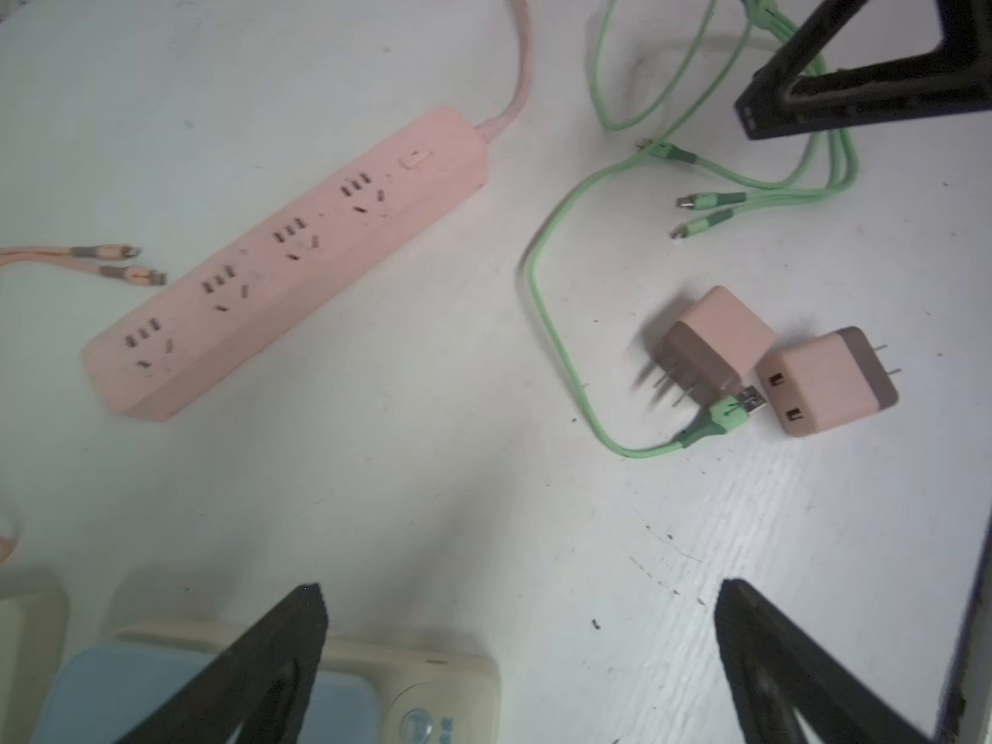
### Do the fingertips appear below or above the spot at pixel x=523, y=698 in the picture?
Above.

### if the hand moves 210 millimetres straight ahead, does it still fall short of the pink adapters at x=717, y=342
No.

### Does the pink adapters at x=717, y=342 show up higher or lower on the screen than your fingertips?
Higher.

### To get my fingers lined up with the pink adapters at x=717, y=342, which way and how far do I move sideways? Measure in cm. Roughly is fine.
10 to the right

